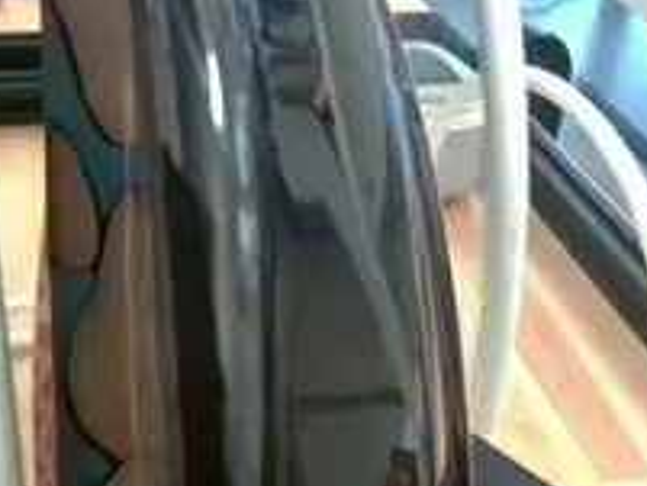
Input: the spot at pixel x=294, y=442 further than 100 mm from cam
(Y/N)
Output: N.
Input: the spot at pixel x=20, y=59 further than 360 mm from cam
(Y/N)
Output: Y.
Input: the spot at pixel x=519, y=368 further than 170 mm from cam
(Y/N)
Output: Y.
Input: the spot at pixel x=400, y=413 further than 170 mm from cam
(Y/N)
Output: N.
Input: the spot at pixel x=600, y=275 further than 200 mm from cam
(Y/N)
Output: Y.
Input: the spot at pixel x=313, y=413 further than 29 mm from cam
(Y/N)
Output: Y.
